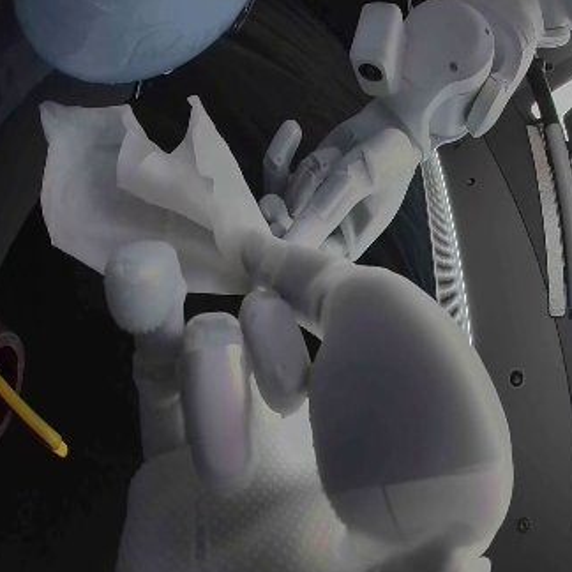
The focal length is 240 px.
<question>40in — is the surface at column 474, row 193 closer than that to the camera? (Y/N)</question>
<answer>N.</answer>
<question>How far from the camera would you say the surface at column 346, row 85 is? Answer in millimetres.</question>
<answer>1581mm.</answer>
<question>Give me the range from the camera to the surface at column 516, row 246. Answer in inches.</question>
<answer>42.6in.</answer>
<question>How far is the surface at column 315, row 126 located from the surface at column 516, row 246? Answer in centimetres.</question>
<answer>142.7cm.</answer>
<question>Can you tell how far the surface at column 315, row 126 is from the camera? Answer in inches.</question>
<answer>45.0in.</answer>
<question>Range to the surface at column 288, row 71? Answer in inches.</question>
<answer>46.6in.</answer>
